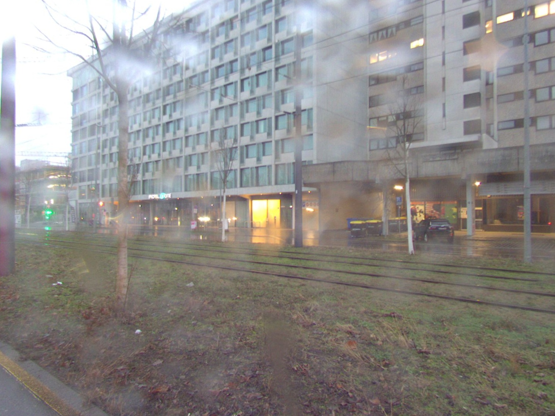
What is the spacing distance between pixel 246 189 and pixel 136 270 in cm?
3795

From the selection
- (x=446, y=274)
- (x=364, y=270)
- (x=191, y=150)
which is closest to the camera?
(x=446, y=274)

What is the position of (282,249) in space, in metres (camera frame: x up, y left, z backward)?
(-1.71, -0.20, -16.10)

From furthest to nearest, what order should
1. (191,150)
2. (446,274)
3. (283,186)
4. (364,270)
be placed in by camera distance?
(191,150), (283,186), (364,270), (446,274)

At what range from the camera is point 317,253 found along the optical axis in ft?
45.9

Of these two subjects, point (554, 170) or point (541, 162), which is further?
point (554, 170)

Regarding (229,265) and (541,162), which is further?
(541,162)

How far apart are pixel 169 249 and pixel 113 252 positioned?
2259mm

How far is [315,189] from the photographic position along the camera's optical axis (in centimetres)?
4079

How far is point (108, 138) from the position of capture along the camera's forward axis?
7022 cm

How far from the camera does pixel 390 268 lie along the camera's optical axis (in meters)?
9.98

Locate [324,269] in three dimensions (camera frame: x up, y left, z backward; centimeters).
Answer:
(-153, -121, -980)

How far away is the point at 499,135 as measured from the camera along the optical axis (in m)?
40.8

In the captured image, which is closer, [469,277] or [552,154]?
[469,277]

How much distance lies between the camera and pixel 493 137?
41.3m

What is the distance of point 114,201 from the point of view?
68.3m

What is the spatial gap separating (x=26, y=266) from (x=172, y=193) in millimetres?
47844

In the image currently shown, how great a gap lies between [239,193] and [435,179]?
22548 millimetres

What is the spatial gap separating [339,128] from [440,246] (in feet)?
74.1

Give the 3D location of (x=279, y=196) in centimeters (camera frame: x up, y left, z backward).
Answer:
(136, -15, -4692)

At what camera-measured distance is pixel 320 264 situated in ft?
35.3

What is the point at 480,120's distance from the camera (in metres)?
40.1

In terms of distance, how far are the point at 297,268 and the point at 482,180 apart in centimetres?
3084
